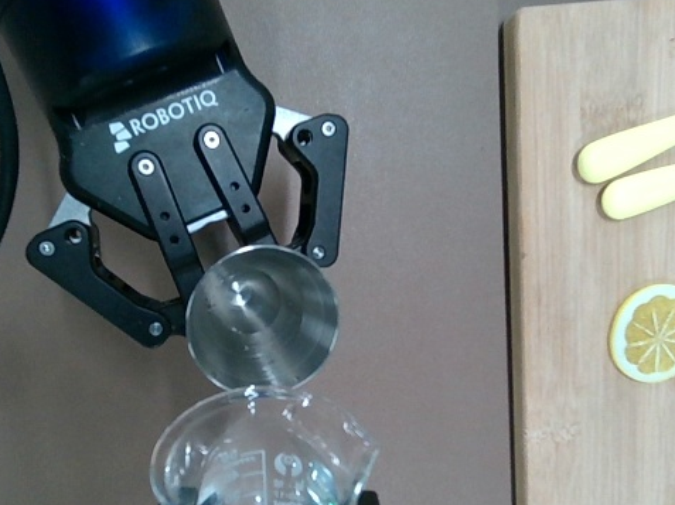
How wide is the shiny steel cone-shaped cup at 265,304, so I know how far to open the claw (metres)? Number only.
0.040
